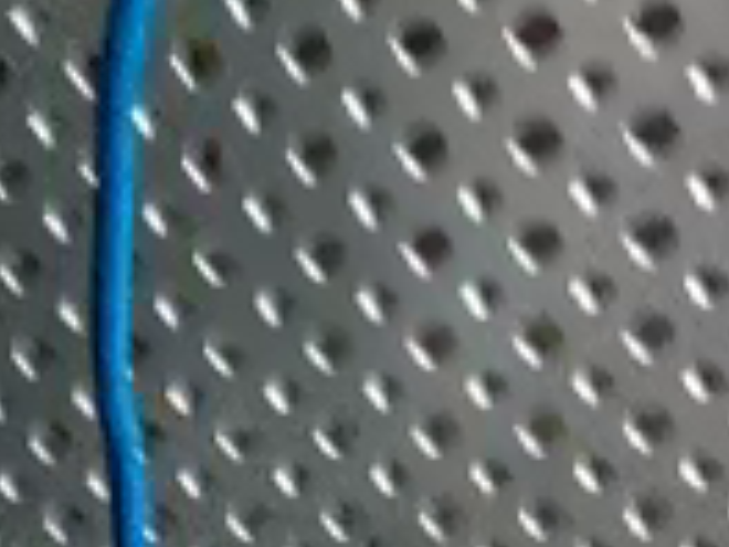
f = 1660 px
* **estimated depth of point (x=383, y=372):** 331 mm
* **dist point (x=400, y=174) to point (x=472, y=201):** 15 mm
* **depth of point (x=400, y=174):** 314 mm
* **line length point (x=383, y=372) to point (x=173, y=262):** 47 mm
* **point (x=173, y=262) camera depth:** 324 mm
* **distance from camera to point (x=207, y=295):** 327 mm
* **point (x=472, y=201) camera depth:** 318 mm
* **real distance point (x=207, y=295) to point (x=46, y=295):** 33 mm
